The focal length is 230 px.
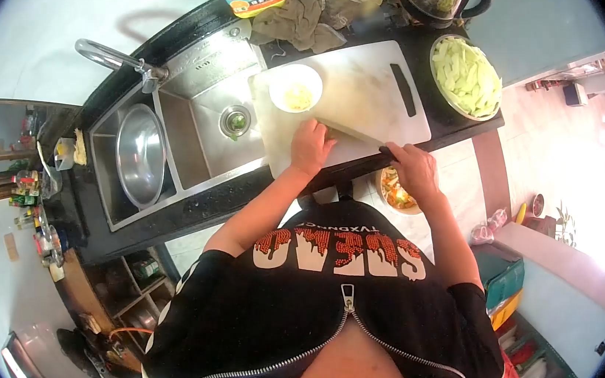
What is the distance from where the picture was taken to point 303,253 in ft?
0.822

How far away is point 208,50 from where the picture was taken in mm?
537

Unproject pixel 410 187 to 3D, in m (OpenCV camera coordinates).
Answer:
(0.200, -0.002, 0.388)

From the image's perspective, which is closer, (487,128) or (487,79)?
(487,79)

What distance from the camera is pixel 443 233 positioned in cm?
34.3

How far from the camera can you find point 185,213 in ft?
1.917

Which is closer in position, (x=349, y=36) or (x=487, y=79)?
(x=487, y=79)

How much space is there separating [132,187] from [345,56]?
2.791 feet

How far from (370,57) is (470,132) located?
12.99 inches

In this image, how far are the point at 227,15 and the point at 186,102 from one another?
366 millimetres

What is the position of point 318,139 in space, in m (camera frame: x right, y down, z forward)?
(0.032, -0.099, 0.453)

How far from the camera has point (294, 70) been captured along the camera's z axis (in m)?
0.458

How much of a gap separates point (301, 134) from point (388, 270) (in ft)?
1.045

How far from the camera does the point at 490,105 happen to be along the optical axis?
0.381m

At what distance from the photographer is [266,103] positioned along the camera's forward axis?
0.514m

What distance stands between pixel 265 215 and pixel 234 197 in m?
0.204

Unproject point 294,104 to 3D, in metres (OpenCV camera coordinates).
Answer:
(-0.016, -0.185, 0.477)

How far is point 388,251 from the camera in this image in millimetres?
256

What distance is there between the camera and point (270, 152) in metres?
0.526

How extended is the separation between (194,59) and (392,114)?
1.858ft
